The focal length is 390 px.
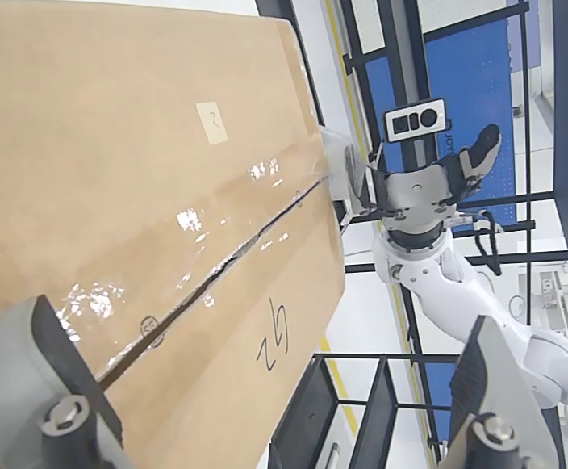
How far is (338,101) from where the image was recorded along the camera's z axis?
9.442ft

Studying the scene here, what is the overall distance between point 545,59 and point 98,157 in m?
3.290

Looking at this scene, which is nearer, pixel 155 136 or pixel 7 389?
pixel 7 389

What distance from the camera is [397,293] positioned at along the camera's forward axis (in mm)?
3502

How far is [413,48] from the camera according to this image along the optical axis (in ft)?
3.532

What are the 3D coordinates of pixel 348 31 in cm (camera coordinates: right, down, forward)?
(44.8, -138.6, 288.9)

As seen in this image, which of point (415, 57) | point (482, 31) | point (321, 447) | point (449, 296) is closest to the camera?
point (449, 296)

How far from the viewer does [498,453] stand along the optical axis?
0.070 metres

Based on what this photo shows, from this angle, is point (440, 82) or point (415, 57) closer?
point (415, 57)

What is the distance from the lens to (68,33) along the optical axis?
0.477 ft

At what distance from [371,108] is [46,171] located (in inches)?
123.20

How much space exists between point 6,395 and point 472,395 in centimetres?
11.0

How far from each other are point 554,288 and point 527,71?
298.9 cm

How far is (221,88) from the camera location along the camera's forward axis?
225 millimetres

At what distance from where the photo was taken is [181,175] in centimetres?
18.7

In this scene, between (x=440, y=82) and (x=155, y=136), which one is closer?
(x=155, y=136)

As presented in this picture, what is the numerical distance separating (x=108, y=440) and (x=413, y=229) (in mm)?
381

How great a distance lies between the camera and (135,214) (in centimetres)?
16.2

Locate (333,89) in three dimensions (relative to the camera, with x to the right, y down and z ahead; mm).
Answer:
(339, -979, 2825)

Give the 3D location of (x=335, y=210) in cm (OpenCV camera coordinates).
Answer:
(4.8, -2.2, 37.5)

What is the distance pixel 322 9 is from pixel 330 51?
26.4 cm

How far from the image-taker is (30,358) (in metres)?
0.081

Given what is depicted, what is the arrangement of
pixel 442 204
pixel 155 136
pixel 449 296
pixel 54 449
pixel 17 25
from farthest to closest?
pixel 449 296, pixel 442 204, pixel 155 136, pixel 17 25, pixel 54 449
